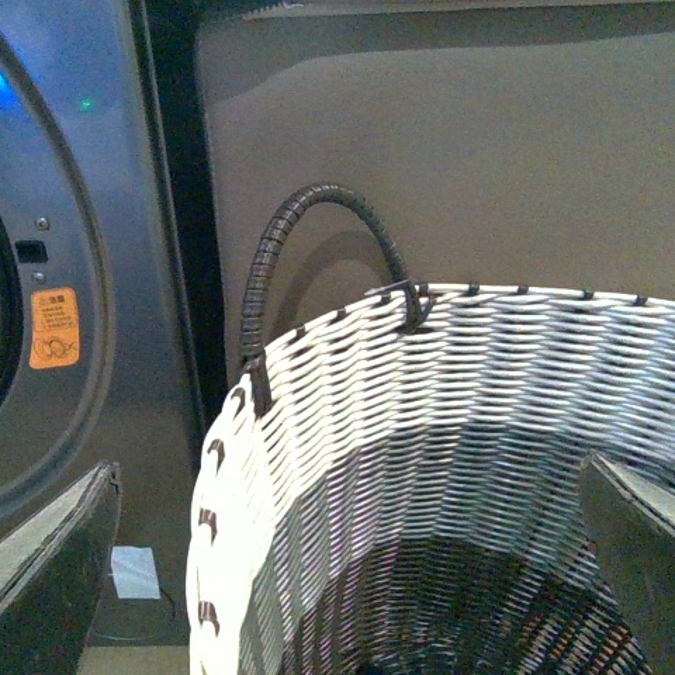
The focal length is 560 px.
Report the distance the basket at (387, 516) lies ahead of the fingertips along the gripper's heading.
26.4cm

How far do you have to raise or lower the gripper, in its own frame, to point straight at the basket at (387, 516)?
Down: 29.7cm

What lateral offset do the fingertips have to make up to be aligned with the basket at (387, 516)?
Right: 7.5cm

